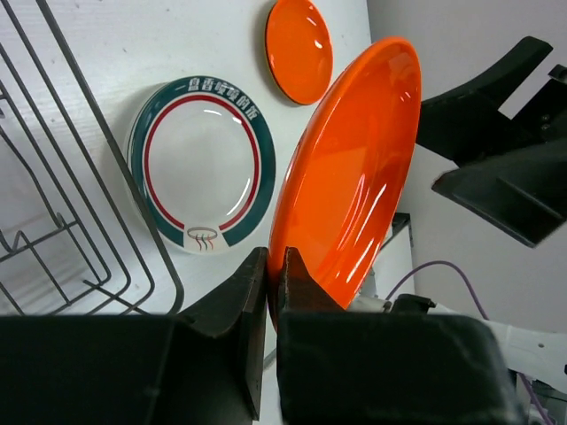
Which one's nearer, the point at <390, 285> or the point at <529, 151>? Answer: point at <529, 151>
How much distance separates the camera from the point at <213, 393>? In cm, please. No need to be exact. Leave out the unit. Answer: 6
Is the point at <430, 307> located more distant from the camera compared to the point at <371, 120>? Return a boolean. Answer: true
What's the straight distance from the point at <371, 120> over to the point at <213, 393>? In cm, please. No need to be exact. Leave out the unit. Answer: 17
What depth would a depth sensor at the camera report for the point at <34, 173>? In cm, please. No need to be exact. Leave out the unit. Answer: 29
